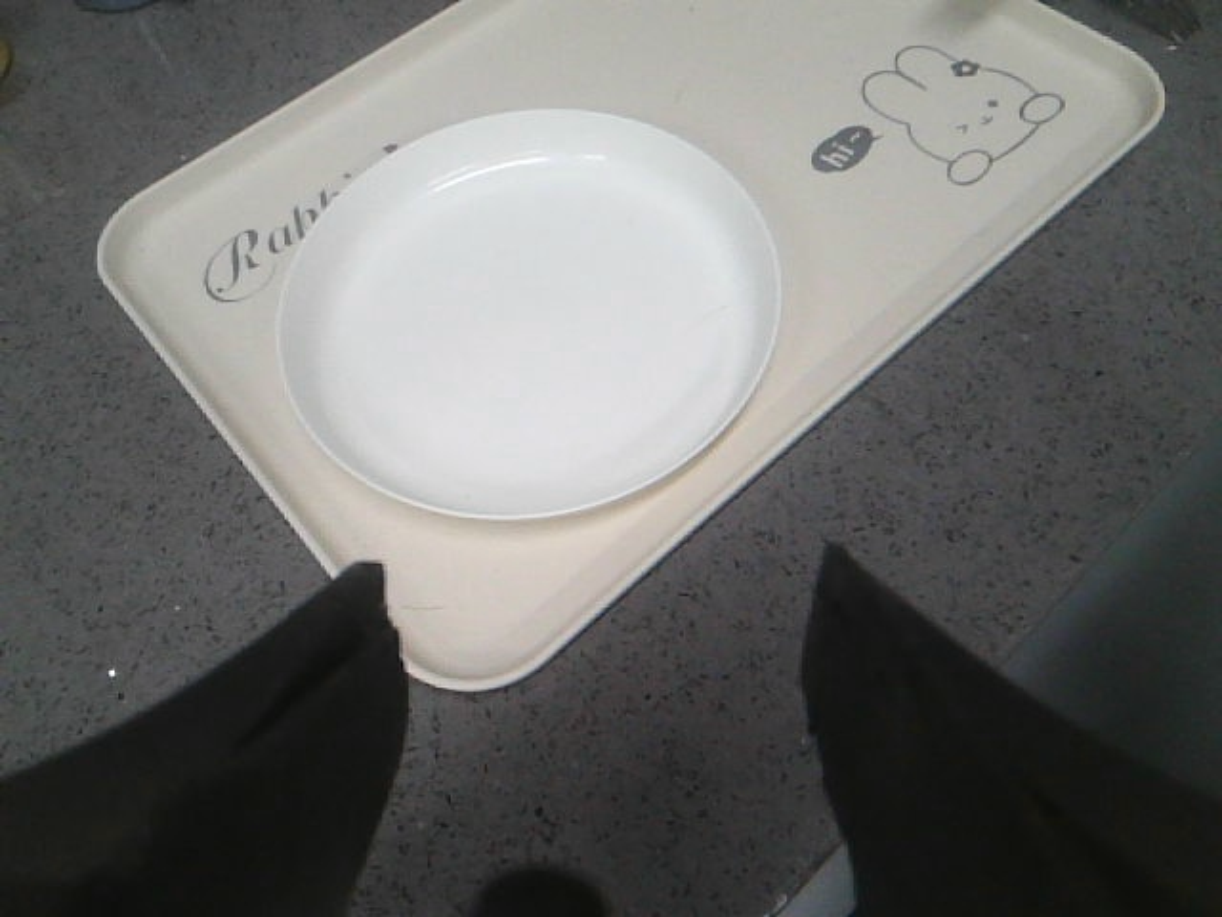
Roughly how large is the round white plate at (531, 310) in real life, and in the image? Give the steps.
True span ≈ 18.2 cm
Opposite edges: (279, 314), (778, 314)
Apparent span = 778 - 279 = 499 px
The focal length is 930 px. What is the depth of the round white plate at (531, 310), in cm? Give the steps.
Depth = focal length · true span / apparent span = 930 · 18.2 / 499 = 33.9 cm
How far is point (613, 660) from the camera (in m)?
0.290
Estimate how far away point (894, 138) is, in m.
0.390
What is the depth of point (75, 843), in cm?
6.1
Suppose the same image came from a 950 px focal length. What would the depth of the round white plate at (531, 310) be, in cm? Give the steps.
Depth = focal length · true span / apparent span = 950 · 18.2 / 499 = 34.6 cm
